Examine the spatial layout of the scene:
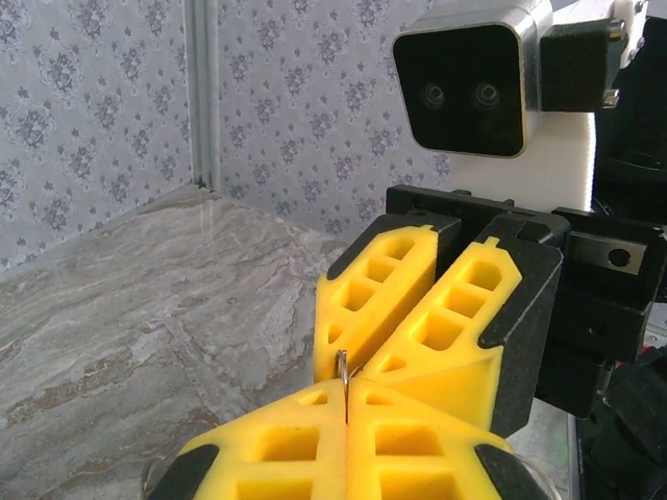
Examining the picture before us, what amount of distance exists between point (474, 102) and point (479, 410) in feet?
0.294

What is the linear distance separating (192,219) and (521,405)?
677 millimetres

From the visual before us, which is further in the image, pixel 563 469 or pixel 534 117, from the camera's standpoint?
pixel 563 469

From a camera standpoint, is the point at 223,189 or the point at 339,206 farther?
the point at 223,189

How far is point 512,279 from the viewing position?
0.112 metres

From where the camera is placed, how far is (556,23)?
110 millimetres

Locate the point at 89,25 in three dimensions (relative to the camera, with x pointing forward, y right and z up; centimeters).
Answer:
(56.4, -34.8, 31.4)

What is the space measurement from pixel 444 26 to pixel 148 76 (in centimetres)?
70.3

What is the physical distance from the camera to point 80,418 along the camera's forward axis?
1.281ft

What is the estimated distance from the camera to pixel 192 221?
710 millimetres

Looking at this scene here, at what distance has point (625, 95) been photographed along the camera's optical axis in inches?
6.24

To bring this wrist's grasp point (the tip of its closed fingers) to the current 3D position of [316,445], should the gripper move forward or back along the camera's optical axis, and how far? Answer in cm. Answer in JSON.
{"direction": "back", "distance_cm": 2.2}

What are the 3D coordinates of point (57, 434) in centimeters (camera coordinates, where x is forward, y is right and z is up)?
(37.4, -26.0, -17.1)

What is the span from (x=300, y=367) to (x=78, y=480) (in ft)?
0.756

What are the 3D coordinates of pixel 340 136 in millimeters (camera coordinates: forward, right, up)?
(727, 3, 202)

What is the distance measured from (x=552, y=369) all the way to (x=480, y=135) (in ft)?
0.279

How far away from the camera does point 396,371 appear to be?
100mm

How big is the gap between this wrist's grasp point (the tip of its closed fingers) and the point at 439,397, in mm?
24

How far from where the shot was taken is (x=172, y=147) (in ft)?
2.578

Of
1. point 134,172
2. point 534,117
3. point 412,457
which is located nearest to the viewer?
point 412,457

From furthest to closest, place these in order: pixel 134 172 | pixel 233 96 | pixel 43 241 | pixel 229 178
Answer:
pixel 229 178 → pixel 233 96 → pixel 134 172 → pixel 43 241

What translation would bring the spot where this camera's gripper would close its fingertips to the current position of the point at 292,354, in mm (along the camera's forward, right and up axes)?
(400, -57, -90)

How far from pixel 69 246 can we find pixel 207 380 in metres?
0.338

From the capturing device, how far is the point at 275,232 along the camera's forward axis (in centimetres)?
71.4

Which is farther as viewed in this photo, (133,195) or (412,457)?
(133,195)

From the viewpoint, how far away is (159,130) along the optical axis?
0.742 meters

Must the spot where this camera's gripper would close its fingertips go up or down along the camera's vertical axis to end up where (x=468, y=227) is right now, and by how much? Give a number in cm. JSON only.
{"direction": "up", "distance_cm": 4.3}
